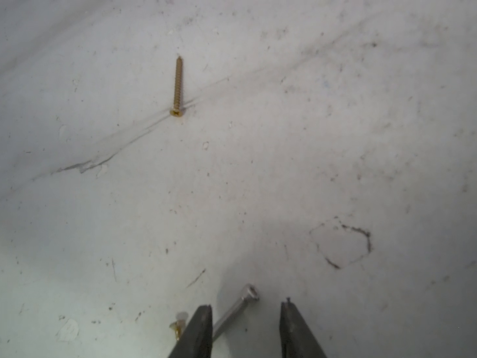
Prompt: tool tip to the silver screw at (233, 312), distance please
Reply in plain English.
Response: Approximately 0.013 metres.

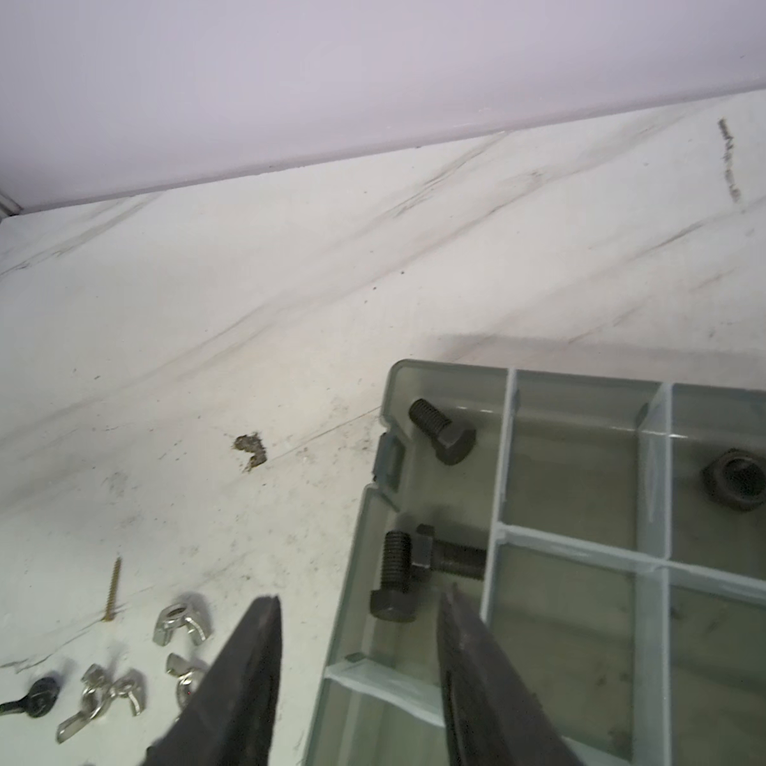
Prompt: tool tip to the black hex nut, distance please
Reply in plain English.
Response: Approximately 0.209 metres.

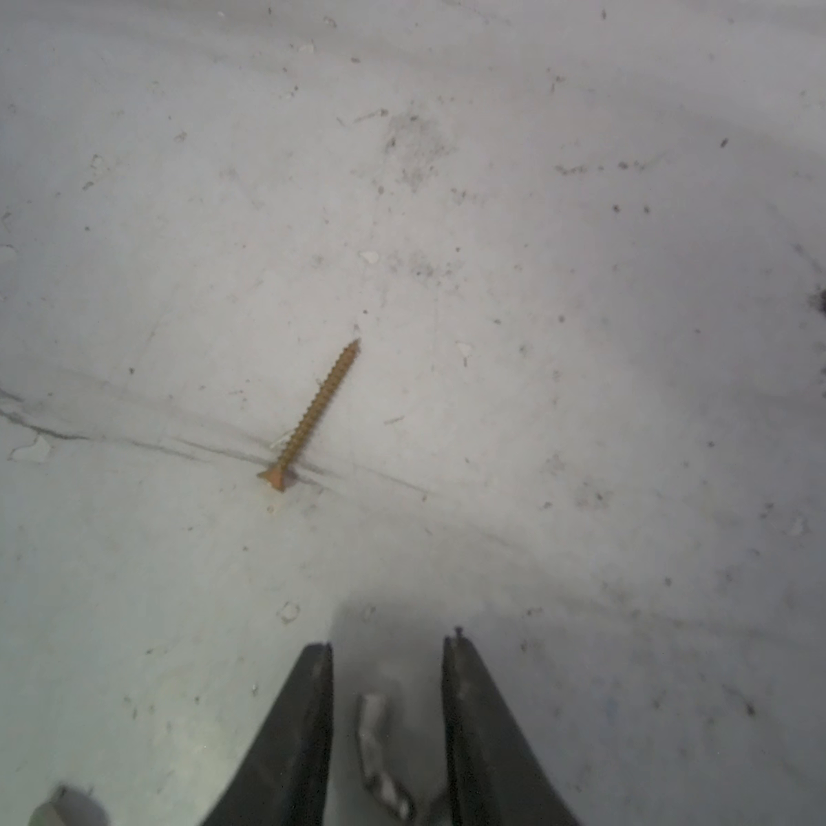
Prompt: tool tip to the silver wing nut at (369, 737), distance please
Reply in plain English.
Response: Approximately 0.016 metres.

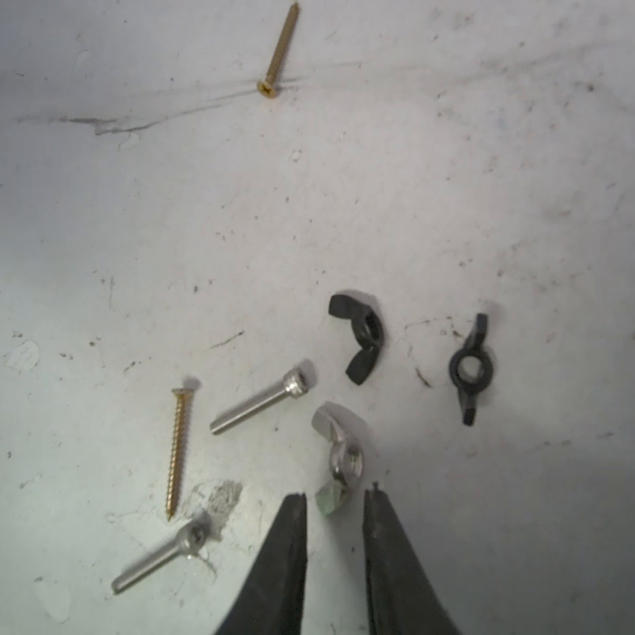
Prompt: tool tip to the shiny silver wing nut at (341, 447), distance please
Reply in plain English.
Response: Approximately 0.018 metres.

